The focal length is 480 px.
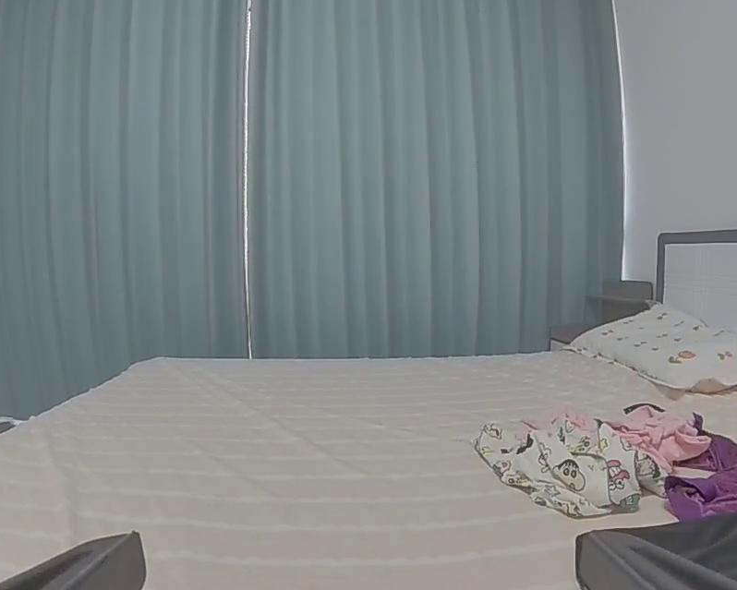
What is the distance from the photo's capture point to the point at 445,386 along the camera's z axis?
4.312 ft

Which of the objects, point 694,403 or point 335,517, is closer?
point 335,517

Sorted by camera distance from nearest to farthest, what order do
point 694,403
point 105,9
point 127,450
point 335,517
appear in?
point 335,517 → point 127,450 → point 694,403 → point 105,9

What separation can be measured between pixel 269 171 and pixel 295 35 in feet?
1.987

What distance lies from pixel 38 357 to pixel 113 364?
0.387 metres

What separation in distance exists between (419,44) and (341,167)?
646 millimetres

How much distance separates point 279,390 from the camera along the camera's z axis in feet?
4.150

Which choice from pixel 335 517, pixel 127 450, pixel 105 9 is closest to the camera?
pixel 335 517

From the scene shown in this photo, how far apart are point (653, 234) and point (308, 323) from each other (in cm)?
150.4

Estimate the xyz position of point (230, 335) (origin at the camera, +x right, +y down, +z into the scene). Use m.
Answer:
(-0.584, 0.172, 1.986)

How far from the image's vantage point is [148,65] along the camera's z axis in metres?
1.857

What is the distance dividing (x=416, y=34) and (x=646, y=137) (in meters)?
1.079

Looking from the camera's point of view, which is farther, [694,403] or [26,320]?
[26,320]

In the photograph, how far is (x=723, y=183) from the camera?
141.1 cm

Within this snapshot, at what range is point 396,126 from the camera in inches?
77.50

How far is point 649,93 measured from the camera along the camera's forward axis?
1.780m

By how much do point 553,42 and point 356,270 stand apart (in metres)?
1.383

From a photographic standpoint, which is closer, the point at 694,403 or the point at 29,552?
the point at 29,552

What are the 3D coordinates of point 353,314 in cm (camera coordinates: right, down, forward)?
(-6.4, 8.2, 202.4)

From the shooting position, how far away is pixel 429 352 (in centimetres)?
205.1

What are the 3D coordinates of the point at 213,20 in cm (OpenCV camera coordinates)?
(-66.2, -119.1, 186.1)

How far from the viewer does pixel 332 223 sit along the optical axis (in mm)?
1988

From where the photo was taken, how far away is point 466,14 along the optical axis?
1943 millimetres
